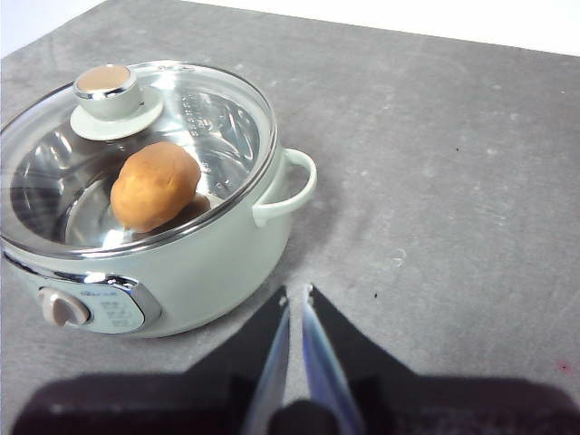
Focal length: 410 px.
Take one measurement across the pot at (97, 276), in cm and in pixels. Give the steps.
Physical size ≈ 25.1 cm
Edge pixels: (159, 62), (159, 335)
Size in the image = 335 − 62 = 273 px
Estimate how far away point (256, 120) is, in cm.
36.1
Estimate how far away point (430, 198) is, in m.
0.458
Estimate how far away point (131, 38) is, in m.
0.771
